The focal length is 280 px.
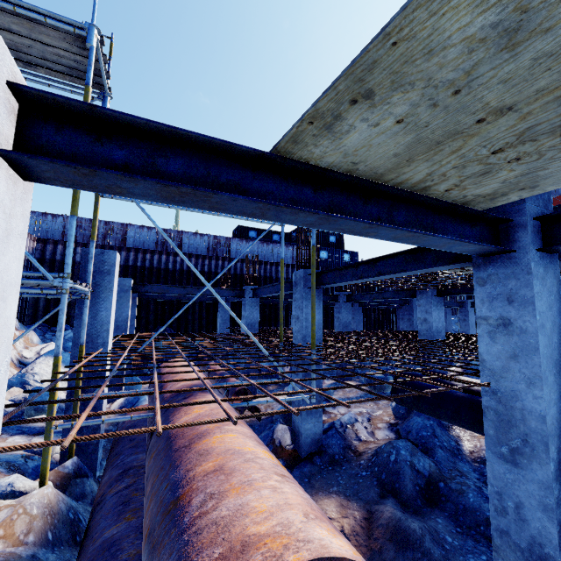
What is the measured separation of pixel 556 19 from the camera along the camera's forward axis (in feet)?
3.50

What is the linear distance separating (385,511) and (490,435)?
9.33ft

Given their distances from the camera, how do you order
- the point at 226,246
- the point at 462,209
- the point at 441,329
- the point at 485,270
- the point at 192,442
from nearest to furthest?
the point at 192,442 < the point at 462,209 < the point at 485,270 < the point at 441,329 < the point at 226,246

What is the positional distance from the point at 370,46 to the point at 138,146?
4.57ft

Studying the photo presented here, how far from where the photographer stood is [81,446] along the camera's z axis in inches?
205

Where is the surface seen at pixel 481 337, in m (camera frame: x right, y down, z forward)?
(2.44, 0.70, 3.41)

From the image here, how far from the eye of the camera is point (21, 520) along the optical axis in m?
3.07

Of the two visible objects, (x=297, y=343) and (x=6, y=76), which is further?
(x=297, y=343)

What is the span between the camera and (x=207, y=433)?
9.00 ft

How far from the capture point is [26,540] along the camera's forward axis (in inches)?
116

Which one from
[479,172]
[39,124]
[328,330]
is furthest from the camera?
[328,330]

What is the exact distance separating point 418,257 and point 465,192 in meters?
2.22

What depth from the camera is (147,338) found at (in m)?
8.34

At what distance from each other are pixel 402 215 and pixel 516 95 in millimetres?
1275

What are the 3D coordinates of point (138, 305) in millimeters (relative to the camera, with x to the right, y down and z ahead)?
(-9613, 1696, 19047)

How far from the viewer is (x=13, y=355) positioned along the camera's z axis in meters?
10.7

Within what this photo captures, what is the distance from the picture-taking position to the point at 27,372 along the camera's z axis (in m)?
9.95

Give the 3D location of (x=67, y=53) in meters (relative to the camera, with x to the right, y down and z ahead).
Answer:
(-3.68, -3.92, 4.84)

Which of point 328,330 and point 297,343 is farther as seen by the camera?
point 328,330

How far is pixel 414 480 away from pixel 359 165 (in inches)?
246

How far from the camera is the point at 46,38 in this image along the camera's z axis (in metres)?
4.58

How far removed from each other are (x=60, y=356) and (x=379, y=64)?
4.68m

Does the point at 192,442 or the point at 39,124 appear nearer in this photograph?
the point at 39,124
